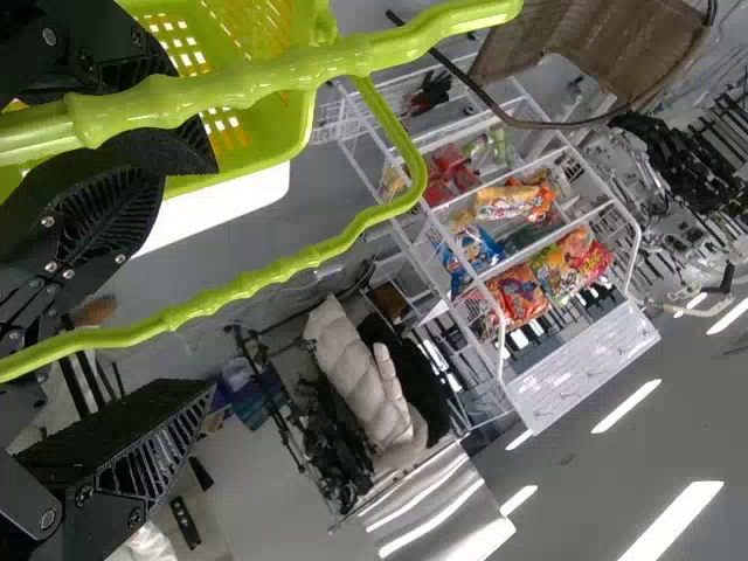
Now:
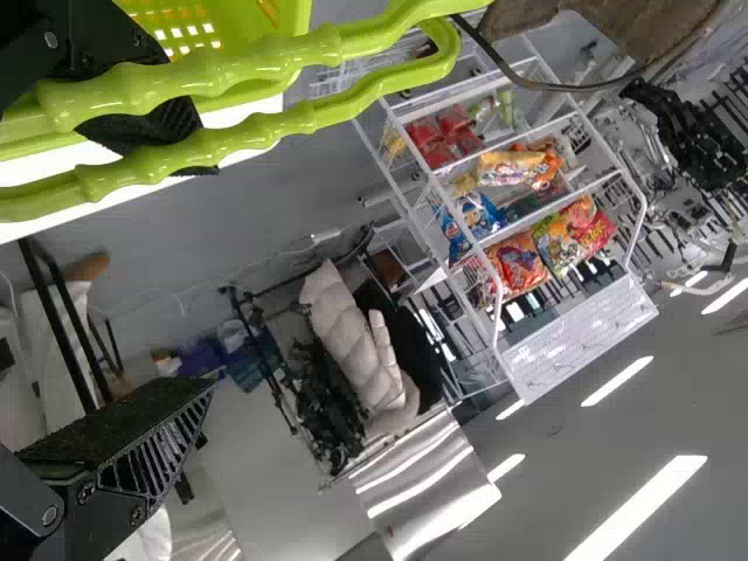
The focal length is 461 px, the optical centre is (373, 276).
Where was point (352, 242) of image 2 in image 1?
[354, 277]
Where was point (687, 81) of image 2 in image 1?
[673, 108]
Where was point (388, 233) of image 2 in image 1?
[389, 266]
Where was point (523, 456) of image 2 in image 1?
[535, 487]
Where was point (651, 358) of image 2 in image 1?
[659, 381]
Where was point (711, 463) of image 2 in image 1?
[727, 489]
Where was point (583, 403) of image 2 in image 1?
[593, 430]
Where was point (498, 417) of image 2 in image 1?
[507, 448]
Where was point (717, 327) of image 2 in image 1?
[722, 348]
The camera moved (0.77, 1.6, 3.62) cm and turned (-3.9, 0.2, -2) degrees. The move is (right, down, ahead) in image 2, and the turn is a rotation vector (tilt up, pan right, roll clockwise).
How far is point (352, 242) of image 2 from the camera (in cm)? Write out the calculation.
Same point in image 1: (354, 277)
Lens distortion: small
Without the rotation = (354, 277) rotated by (3.9, -0.2, 2) degrees = (353, 245)
Disparity in y = 245 - 242 = 3 px, too small to triangulate
Estimated depth ~ 381.0 cm
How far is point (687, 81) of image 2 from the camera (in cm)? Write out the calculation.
Same point in image 1: (673, 108)
Lens distortion: small
Without the rotation = (673, 108) rotated by (3.9, -0.2, 2) degrees = (685, 83)
Disparity in x = 685 - 687 = -2 px, too small to triangulate
Estimated depth ~ 487.0 cm
